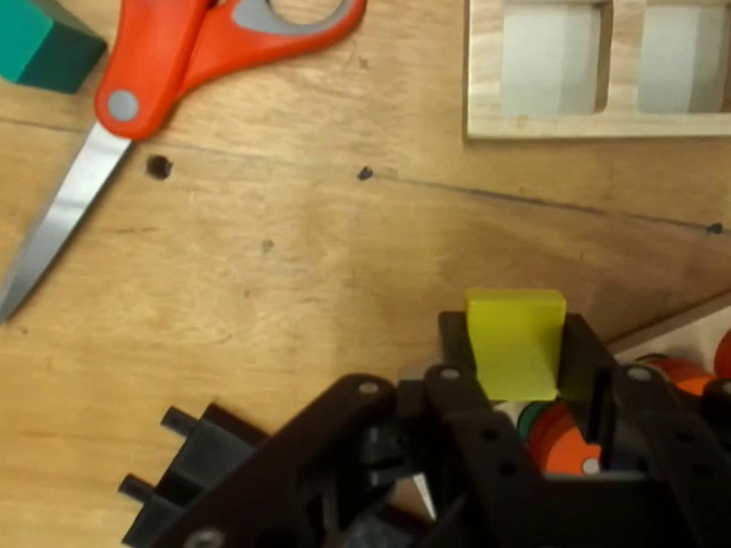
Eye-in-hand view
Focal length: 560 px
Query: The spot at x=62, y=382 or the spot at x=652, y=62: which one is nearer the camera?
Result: spot at x=652, y=62
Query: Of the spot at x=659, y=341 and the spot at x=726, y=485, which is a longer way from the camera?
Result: spot at x=659, y=341
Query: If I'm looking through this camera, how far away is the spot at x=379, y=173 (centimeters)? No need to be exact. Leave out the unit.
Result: 21
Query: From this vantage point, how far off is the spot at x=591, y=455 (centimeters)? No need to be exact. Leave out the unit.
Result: 20
